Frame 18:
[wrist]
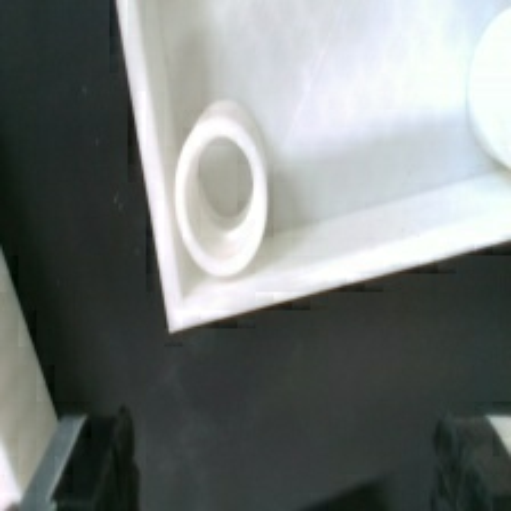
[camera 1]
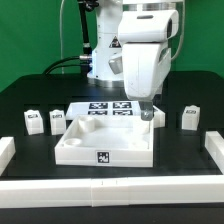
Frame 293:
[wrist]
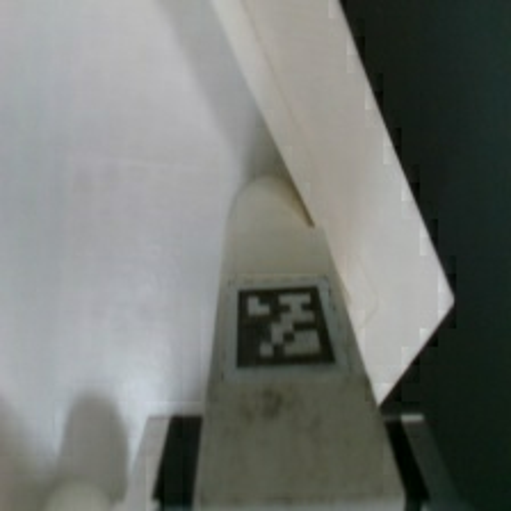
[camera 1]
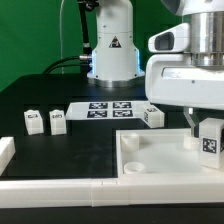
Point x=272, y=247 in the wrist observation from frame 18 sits 149 mm from the camera.
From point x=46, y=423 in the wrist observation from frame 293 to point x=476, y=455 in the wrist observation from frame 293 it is 205 mm.
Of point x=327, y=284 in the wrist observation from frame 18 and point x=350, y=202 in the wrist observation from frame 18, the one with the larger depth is point x=350, y=202 in the wrist observation from frame 18.
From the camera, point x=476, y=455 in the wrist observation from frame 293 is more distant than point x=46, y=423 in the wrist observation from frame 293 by 29 mm.
